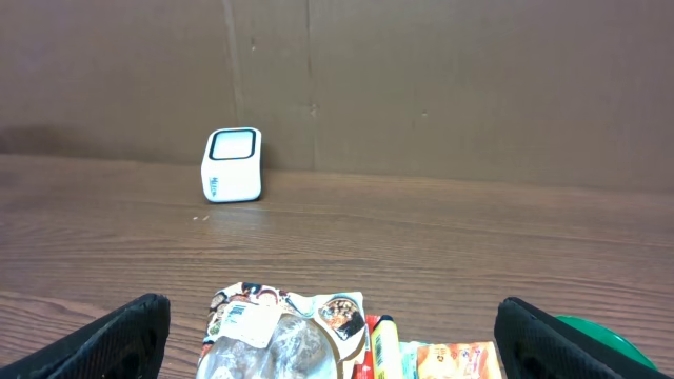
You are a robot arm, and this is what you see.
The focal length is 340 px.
I'd like to know the width of the white label at (249, 319). In m, please. Digits only. -> 0.044
Give me the depth of the white label at (249, 319). In m, please. Digits only. -> 0.285
